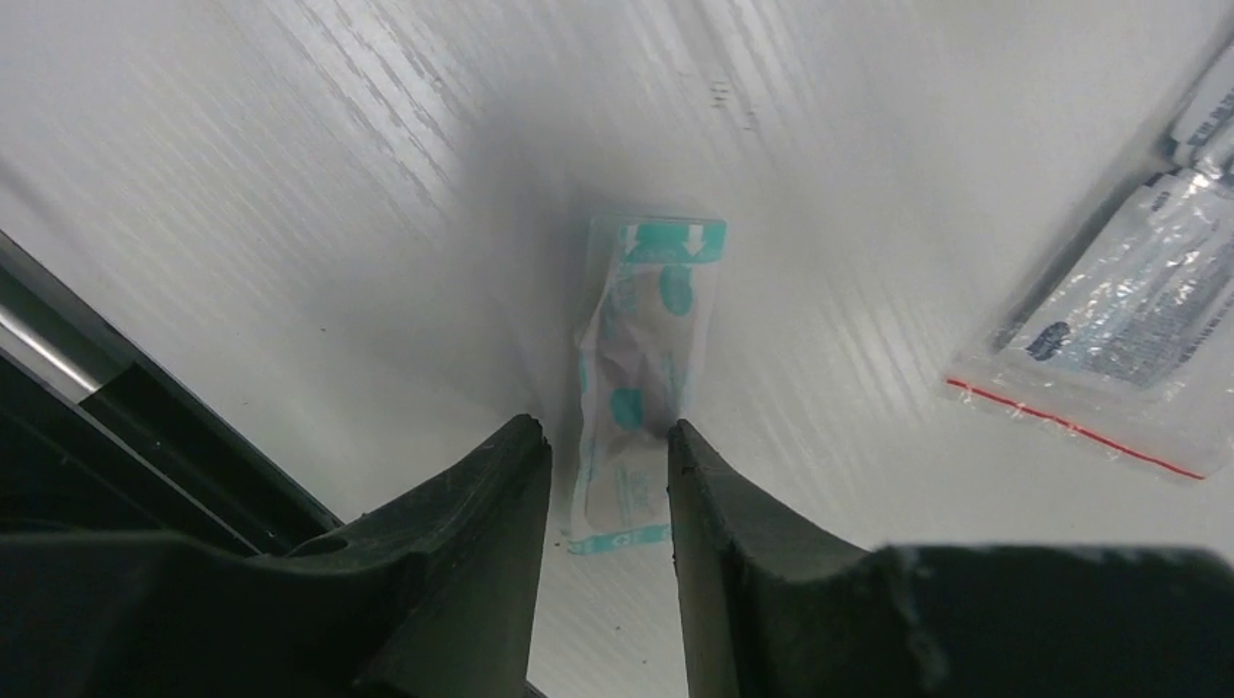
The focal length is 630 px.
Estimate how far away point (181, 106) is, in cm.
11.7
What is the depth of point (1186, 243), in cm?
13.7
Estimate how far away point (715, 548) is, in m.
0.076
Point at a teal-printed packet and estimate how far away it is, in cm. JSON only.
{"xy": [654, 255], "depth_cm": 13.6}
